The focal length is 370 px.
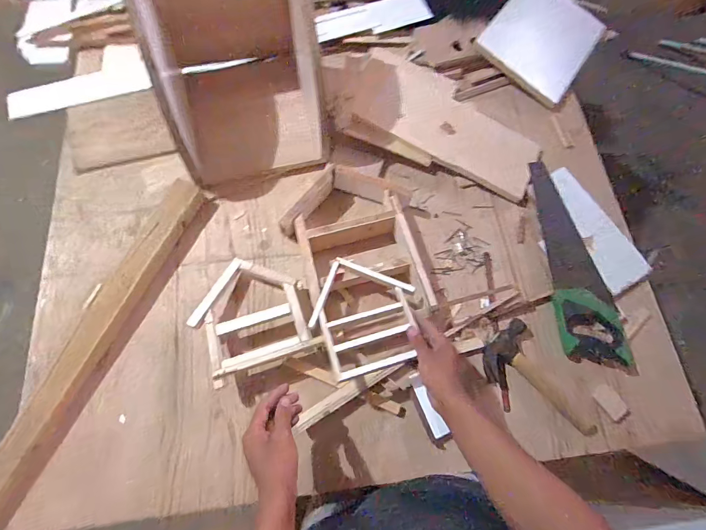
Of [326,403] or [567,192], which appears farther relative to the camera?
[567,192]

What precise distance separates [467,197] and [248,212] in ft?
1.57

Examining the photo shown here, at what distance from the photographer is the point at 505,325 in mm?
731

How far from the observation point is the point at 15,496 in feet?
1.89

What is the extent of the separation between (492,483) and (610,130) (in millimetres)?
827

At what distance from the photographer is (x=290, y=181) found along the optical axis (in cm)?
82.3

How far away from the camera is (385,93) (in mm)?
835

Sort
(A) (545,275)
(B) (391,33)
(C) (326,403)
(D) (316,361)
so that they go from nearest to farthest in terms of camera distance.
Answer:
(C) (326,403) → (D) (316,361) → (A) (545,275) → (B) (391,33)

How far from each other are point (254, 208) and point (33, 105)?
573 millimetres

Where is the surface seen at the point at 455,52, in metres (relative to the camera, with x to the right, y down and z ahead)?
(0.259, -0.537, 0.940)

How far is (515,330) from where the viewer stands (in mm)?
724

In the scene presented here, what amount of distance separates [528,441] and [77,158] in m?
1.05

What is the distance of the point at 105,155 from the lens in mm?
811

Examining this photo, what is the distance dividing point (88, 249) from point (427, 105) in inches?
31.35

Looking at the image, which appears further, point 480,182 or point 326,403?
point 480,182

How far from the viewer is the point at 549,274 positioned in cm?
77.1

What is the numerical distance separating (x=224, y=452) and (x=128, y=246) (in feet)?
1.40

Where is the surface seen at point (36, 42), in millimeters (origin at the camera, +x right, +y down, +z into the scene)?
(-770, -540, 905)

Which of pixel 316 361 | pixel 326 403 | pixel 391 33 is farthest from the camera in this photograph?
pixel 391 33

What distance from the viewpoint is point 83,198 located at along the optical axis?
30.54 inches

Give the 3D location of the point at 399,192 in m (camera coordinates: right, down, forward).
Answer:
(0.093, -0.147, 0.750)

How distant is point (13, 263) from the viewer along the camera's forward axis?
4.702 ft

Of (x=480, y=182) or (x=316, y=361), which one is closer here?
(x=316, y=361)
